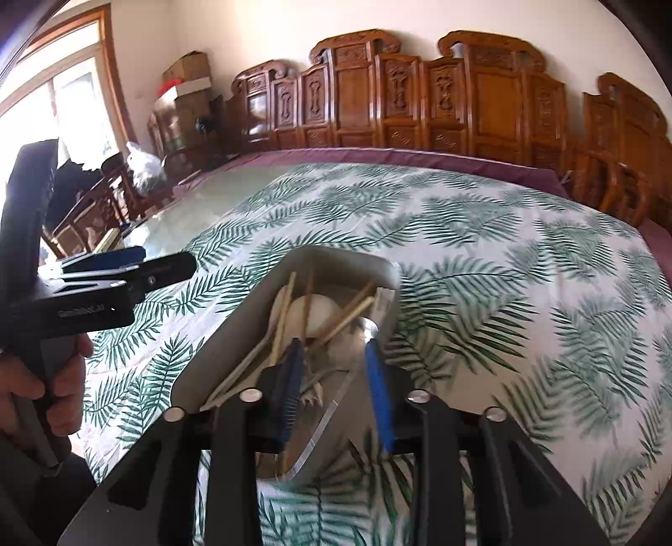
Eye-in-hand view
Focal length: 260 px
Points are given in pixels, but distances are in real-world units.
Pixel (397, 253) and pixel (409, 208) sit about 12.5 centimeters from each other.
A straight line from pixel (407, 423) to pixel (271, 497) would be 15.2 centimeters long.
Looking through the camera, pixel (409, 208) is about 40.6 centimeters away.
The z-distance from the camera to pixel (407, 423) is 7.0 centimeters.
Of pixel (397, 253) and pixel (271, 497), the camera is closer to pixel (271, 497).
